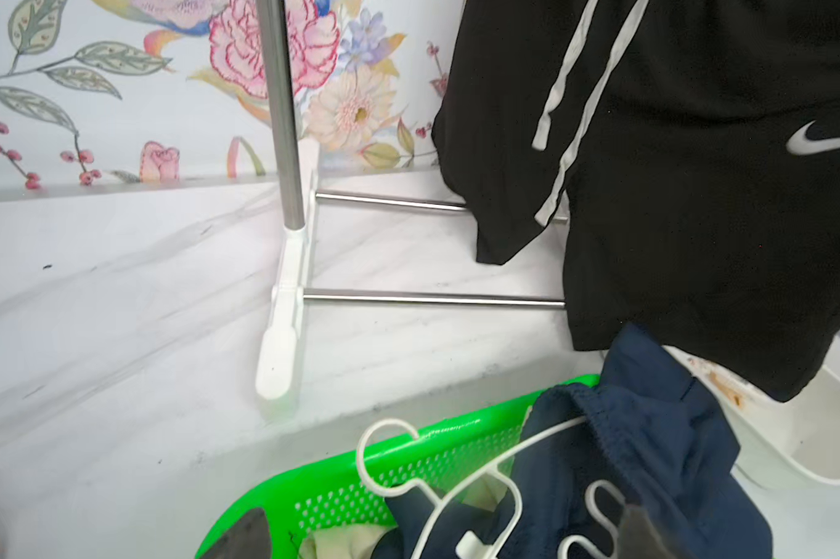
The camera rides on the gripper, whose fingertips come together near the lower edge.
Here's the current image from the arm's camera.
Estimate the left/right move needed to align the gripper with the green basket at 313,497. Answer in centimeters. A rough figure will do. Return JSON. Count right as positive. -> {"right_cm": -9}
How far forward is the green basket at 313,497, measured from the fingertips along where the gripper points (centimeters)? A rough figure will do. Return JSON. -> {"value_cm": 13}
